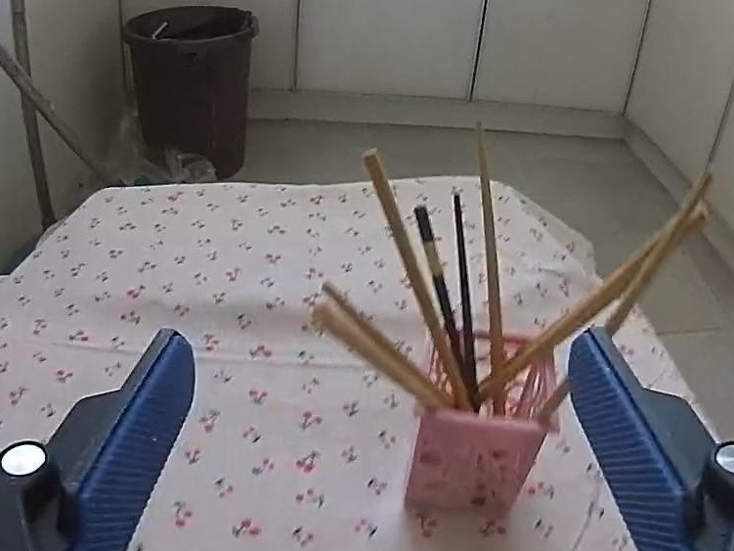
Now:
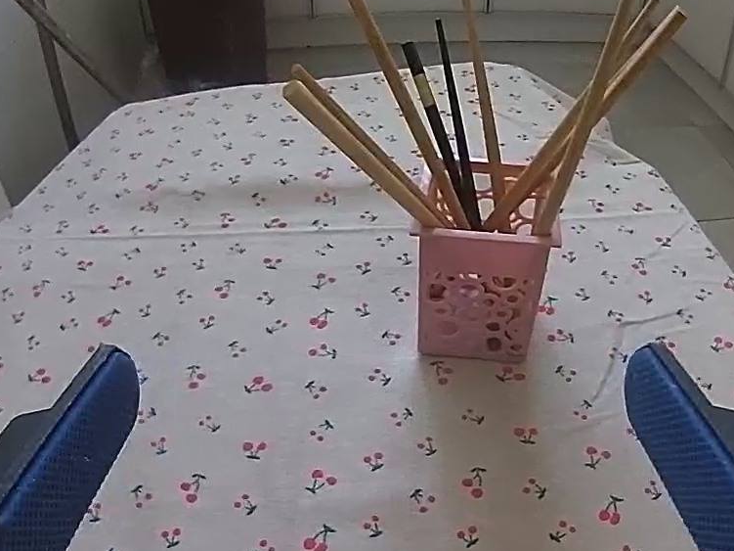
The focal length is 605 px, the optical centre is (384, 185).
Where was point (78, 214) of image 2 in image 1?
[56, 315]
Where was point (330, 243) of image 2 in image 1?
[317, 378]
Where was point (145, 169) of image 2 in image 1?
[126, 272]
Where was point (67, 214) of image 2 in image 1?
[45, 313]
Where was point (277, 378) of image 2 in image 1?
[264, 522]
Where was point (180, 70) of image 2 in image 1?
[158, 138]
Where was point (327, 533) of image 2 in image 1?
out of view
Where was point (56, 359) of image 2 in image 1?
hidden
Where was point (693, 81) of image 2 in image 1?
[670, 184]
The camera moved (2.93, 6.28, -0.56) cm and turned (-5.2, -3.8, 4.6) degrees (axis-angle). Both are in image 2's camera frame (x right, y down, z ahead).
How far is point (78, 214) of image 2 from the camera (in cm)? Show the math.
Match in image 1: (56, 315)
Lens distortion: too large to triangulate
Depth by eye: about 48.2 cm
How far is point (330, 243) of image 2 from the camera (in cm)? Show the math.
Match in image 1: (317, 378)
Lens distortion: too large to triangulate
Depth by eye: about 45.2 cm
